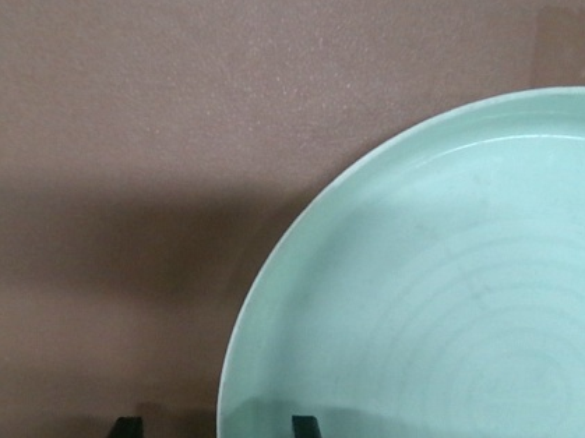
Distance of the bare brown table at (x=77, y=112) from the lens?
about 15 centimetres
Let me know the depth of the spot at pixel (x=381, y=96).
about 16 centimetres
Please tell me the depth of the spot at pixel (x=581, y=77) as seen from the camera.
about 16 centimetres
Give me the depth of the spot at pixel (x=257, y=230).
about 16 centimetres
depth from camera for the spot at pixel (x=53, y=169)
about 15 centimetres
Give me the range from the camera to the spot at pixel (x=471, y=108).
about 15 centimetres
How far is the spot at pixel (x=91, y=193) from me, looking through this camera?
about 15 centimetres
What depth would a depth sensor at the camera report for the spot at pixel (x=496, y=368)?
about 17 centimetres
